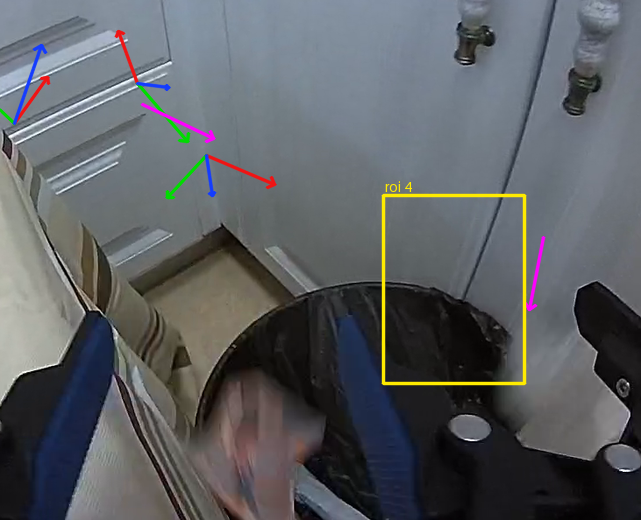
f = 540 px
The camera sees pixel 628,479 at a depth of 7 cm.
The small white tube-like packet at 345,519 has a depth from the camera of 40 cm.
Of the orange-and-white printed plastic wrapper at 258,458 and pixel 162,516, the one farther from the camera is the orange-and-white printed plastic wrapper at 258,458.
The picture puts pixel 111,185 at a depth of 64 cm.
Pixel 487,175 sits 38 cm from the camera.
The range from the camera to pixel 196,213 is 78 cm.
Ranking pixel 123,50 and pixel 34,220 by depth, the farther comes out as pixel 123,50.
